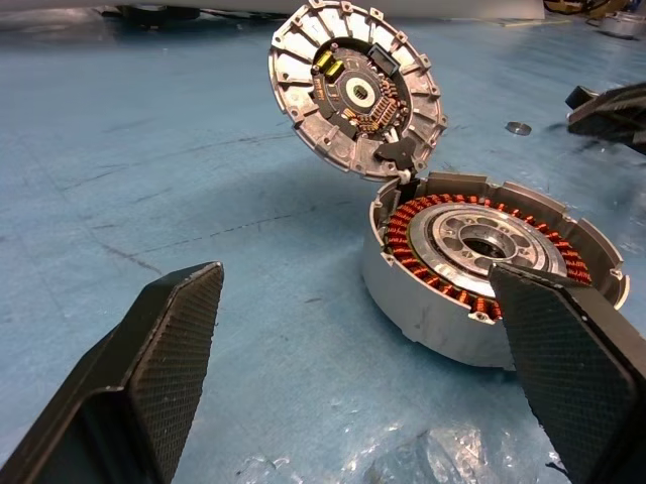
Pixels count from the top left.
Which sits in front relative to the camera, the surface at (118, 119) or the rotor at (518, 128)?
the surface at (118, 119)
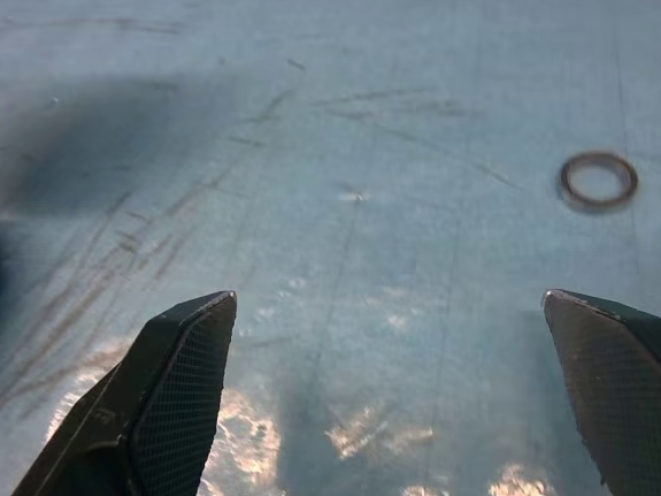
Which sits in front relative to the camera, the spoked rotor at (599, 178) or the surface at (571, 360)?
the surface at (571, 360)
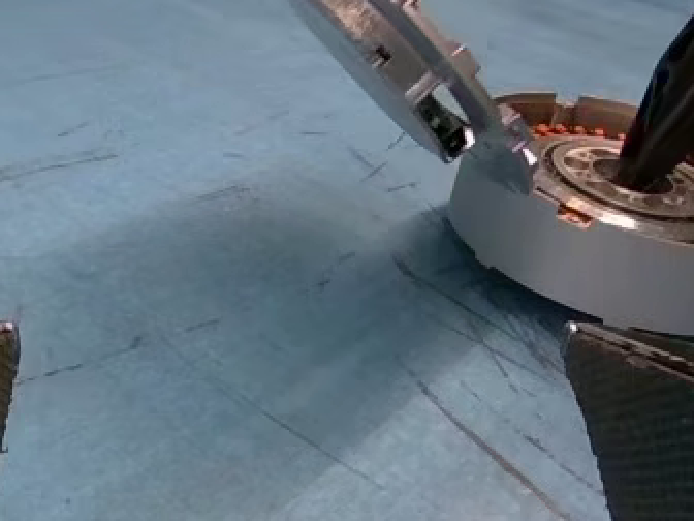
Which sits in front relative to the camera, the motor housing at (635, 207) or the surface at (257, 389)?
the surface at (257, 389)
